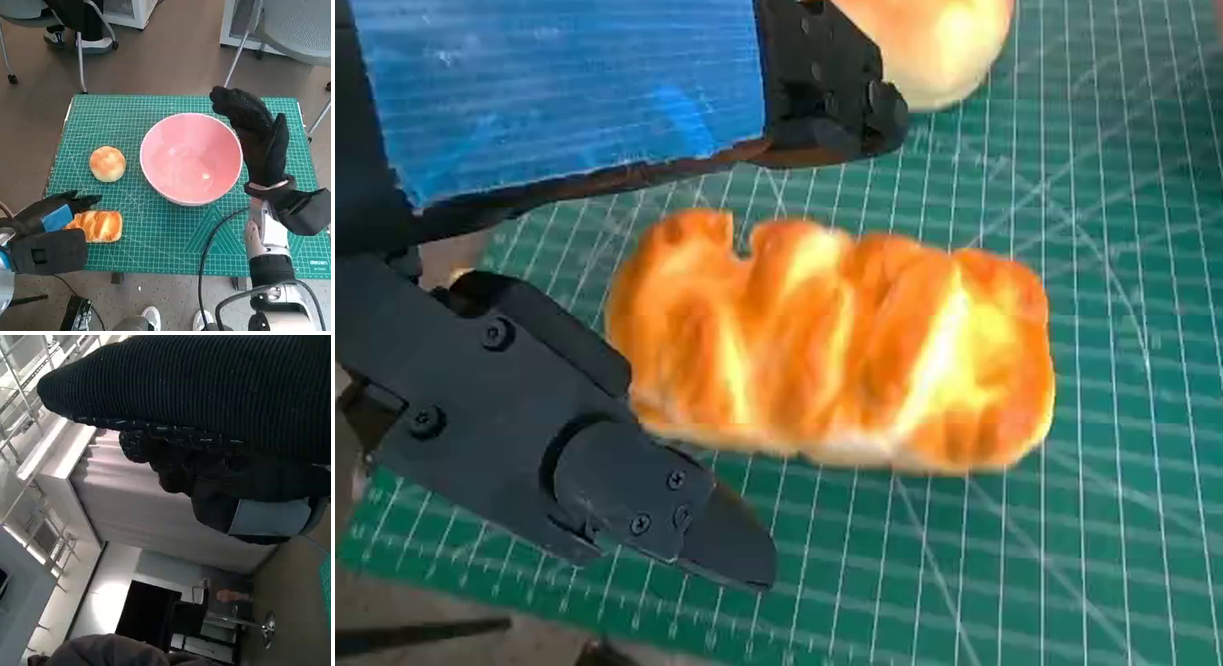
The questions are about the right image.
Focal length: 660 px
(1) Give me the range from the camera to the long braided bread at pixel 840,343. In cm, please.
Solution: around 15.3 cm
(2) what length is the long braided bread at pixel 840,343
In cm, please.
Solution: around 10.7 cm
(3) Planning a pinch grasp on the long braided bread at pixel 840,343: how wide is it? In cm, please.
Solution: around 5.9 cm
